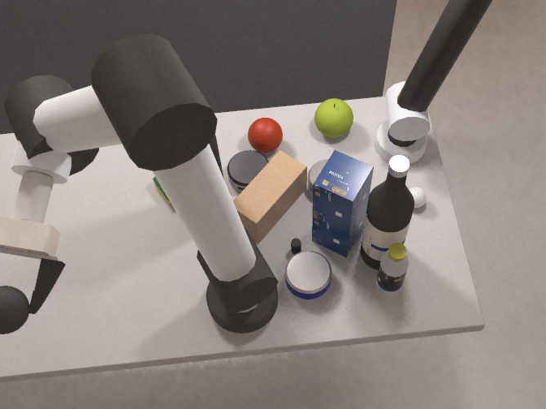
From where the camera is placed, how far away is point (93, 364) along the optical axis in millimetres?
1220

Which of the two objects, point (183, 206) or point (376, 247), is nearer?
point (183, 206)

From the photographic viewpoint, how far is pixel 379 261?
4.126 ft

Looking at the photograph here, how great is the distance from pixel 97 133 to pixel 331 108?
691mm

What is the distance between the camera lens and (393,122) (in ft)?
4.24

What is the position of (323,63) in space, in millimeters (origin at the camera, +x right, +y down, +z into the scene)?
(137, -381, 1884)

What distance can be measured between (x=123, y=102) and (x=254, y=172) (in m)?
0.69

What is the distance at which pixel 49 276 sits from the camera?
907 millimetres

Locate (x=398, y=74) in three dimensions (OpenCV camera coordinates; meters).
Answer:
(0.424, -0.441, 2.354)

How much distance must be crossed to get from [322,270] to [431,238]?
227 mm

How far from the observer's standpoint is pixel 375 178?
4.555ft

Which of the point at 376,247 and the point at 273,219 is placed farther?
the point at 273,219

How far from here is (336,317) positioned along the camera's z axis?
49.03 inches

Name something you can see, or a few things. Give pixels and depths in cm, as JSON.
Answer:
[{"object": "ball", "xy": [3, 309], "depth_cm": 87.2}, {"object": "bottle", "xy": [392, 269], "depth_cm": 117.9}]

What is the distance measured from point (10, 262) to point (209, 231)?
22.55 inches

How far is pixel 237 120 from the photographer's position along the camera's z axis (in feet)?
4.84

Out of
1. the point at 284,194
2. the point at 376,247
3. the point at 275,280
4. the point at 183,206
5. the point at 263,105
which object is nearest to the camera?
the point at 183,206

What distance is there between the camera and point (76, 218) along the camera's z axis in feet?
4.49
